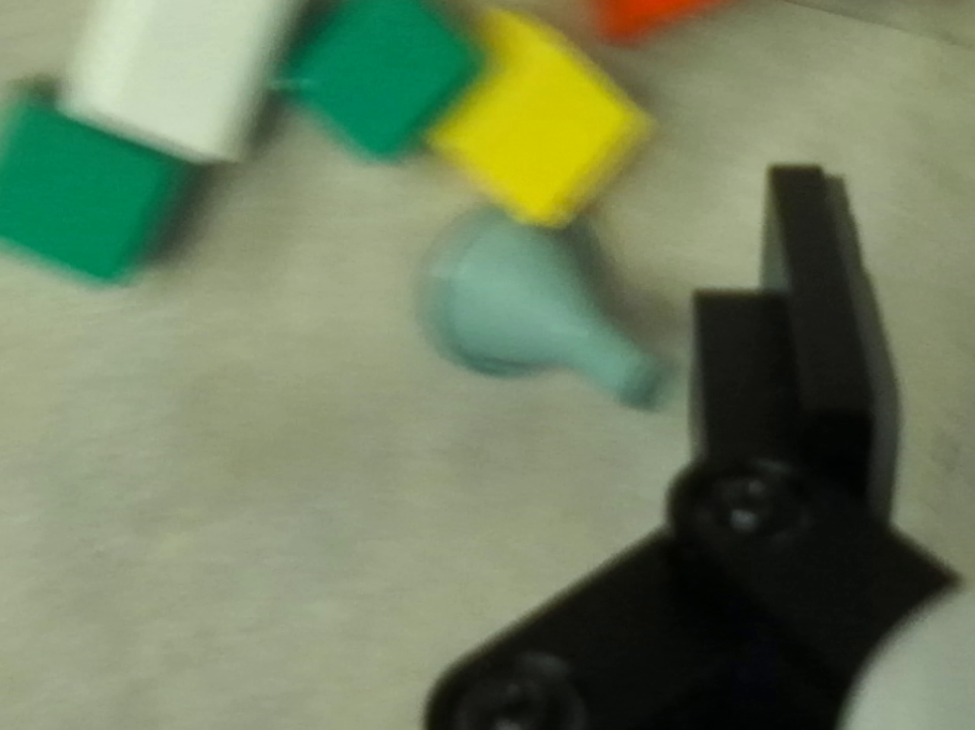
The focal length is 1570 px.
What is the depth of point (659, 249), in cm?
46.0
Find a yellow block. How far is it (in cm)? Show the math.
Position in the image: (545, 126)
Opposite edges: (475, 182), (582, 56)
Span in the image = sqrt((582 - 475)**2 + (182 - 56)**2) = 165 px
Real span ~ 4.3 cm
Distance = focal length * real span / span in the image = 1570 * 4.3 / 165 = 40.9 cm
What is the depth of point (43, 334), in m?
0.408
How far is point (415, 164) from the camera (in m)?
0.430
